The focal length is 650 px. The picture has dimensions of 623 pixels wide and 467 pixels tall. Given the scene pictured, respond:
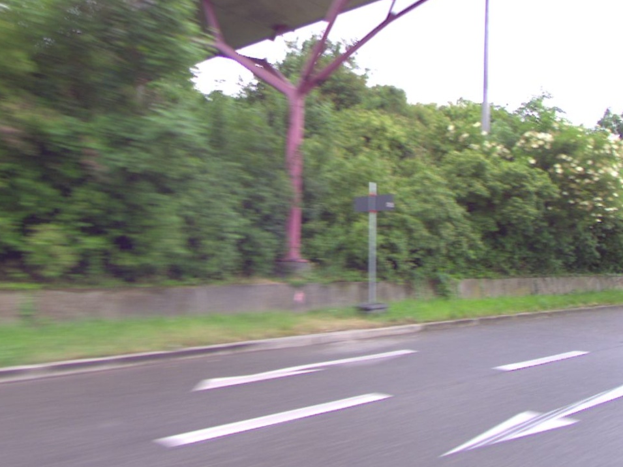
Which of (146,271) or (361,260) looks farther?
(361,260)

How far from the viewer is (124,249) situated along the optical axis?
560 inches

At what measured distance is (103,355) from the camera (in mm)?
8511

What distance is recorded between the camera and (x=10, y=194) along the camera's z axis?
10720 mm

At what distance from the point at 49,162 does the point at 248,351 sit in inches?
183

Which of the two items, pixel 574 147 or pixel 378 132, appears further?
pixel 574 147

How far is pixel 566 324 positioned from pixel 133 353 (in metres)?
11.3

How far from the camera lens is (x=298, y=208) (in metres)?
15.9

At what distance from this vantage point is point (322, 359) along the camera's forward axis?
9.67 metres

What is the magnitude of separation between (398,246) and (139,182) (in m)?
8.21

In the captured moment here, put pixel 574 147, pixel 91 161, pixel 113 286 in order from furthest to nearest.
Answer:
pixel 574 147 > pixel 113 286 > pixel 91 161

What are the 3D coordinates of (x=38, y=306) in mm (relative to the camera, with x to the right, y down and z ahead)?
(-4428, 1154, 9983)

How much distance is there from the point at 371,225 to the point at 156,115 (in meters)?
7.98

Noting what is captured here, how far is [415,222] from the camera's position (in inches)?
715

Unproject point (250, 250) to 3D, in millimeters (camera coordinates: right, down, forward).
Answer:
(-1389, 378, 14717)

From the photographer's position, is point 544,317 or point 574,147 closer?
point 544,317

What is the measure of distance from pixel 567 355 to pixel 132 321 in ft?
23.1

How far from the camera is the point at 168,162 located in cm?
1232

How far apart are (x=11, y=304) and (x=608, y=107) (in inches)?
2149

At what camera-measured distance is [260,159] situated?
1792 centimetres

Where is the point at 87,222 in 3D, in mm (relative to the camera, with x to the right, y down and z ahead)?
(-4205, -221, 11719)

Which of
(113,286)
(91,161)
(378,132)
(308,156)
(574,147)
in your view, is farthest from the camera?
(574,147)

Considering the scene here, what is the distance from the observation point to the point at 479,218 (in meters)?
20.9
